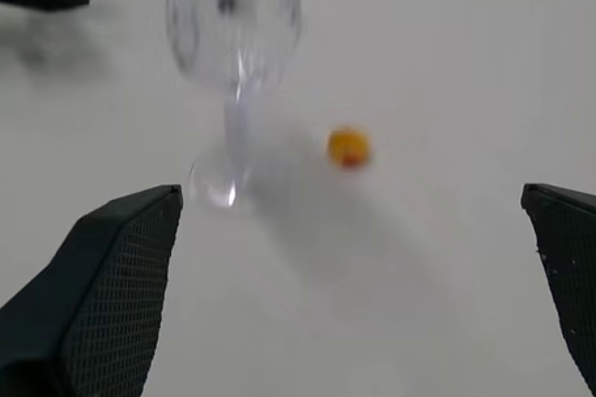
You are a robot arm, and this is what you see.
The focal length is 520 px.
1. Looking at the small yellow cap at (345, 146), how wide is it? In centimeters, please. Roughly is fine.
3 centimeters
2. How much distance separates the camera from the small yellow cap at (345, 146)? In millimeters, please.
374 millimeters
